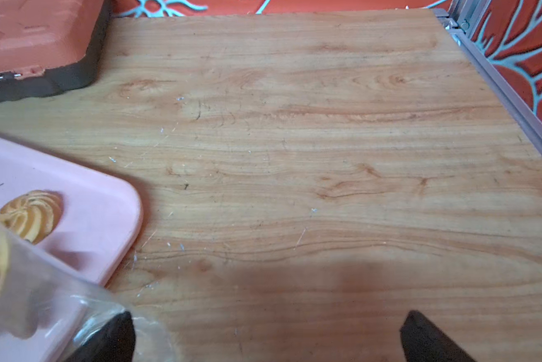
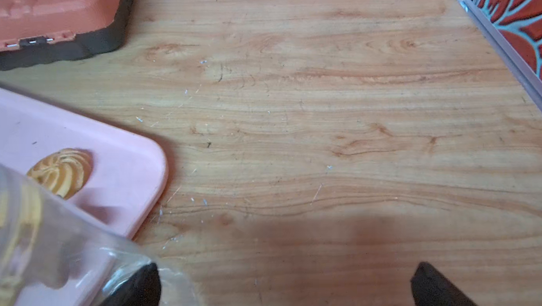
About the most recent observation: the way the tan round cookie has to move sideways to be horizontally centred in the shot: right.
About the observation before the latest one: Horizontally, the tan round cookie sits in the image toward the left.
